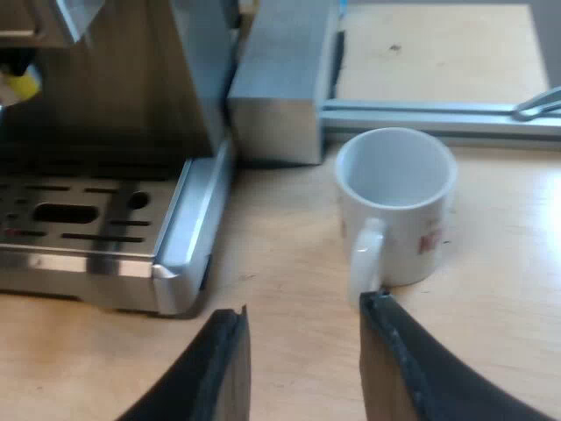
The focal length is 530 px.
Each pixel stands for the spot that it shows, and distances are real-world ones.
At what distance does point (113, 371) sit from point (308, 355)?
143mm

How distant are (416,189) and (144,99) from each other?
0.225 meters

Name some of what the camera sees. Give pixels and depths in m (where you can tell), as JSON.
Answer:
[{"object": "white ceramic mug", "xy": [394, 202]}, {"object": "aluminium rail", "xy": [438, 118], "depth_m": 0.500}, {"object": "grey metal block", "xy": [280, 88], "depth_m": 0.467}]

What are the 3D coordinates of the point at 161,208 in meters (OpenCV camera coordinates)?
(-0.099, -0.009, 0.419)

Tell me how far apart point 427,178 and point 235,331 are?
308mm

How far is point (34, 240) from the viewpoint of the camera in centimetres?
40.9

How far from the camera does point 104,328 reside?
1.377ft

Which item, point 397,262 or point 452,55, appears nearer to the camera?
point 397,262

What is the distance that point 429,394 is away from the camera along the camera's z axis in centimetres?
8.3

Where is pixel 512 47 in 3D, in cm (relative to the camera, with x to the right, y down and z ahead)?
(25.0, -19.3, 60.5)

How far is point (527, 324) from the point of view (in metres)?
0.388

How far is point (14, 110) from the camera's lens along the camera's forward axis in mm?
453

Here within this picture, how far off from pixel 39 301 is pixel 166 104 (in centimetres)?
19.1

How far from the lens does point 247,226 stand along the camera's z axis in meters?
0.472

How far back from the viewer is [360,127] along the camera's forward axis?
51.5 cm

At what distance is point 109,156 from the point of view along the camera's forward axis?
0.464m

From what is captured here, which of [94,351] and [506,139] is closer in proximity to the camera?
[94,351]

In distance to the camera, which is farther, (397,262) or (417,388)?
(397,262)
